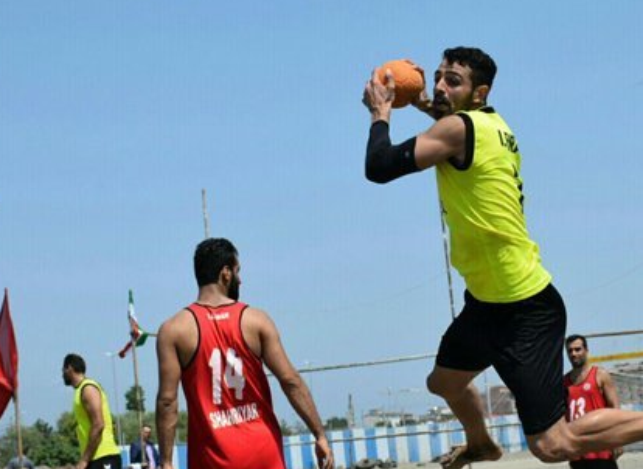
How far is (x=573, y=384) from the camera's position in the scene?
1094cm

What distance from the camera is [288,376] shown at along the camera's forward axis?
18.7 feet

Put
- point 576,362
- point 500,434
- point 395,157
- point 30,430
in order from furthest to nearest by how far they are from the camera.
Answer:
point 30,430
point 500,434
point 576,362
point 395,157

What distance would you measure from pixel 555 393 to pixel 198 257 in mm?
1858

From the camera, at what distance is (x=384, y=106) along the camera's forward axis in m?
5.59

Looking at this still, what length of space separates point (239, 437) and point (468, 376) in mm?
1186

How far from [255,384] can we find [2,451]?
2181 inches

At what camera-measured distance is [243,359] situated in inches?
223

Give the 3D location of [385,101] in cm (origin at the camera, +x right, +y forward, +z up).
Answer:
(31, 560, 64)

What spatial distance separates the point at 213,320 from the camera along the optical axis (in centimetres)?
569

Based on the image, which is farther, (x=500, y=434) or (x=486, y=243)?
(x=500, y=434)

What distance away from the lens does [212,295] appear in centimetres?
581

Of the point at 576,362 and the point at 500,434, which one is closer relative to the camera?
the point at 576,362

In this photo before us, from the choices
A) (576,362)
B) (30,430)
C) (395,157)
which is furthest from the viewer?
(30,430)

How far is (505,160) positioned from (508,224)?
30 centimetres

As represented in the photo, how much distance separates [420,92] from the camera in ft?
19.2

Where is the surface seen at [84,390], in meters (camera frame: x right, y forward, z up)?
(-2.23, 10.97, -1.47)

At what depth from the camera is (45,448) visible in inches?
2207

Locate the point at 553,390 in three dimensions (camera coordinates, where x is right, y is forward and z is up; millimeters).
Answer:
(1083, 5502, -728)

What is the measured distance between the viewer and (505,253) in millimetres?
5529

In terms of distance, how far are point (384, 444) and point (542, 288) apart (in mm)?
34741

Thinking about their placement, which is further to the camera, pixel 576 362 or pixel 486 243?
pixel 576 362

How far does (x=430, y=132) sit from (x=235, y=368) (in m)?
1.47
